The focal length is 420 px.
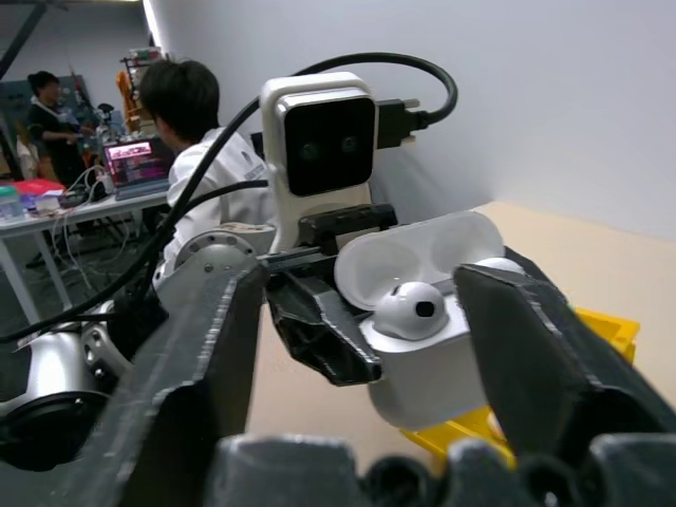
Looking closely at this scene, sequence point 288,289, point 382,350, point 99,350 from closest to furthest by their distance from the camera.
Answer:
point 382,350, point 288,289, point 99,350

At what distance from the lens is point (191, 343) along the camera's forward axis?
0.07m

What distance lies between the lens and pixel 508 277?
84mm

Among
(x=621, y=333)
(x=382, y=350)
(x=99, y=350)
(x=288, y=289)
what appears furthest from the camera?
(x=621, y=333)

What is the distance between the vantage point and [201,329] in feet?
0.22

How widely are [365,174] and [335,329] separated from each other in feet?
0.32

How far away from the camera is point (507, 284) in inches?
3.14

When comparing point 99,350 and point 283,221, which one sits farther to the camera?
point 99,350

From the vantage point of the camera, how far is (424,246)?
5.37 inches

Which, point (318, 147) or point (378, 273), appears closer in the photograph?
point (378, 273)

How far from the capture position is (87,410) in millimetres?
244

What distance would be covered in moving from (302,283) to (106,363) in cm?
17.6

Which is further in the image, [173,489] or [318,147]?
[318,147]

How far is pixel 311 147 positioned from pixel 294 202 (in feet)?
0.09

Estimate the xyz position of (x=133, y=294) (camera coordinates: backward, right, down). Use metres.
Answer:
(-0.259, -0.124, 0.026)

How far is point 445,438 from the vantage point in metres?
0.30

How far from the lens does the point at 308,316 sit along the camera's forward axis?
0.417ft

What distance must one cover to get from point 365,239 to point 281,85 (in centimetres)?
8.2

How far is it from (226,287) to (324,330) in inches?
1.79

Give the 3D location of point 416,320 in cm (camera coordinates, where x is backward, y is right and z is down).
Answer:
(-10.9, 2.2, 1.8)

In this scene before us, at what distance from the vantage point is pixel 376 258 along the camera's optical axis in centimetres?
13.1

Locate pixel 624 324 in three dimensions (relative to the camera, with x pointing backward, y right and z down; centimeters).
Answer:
(-33.9, 24.1, 5.9)

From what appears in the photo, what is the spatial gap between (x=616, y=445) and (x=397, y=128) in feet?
0.55
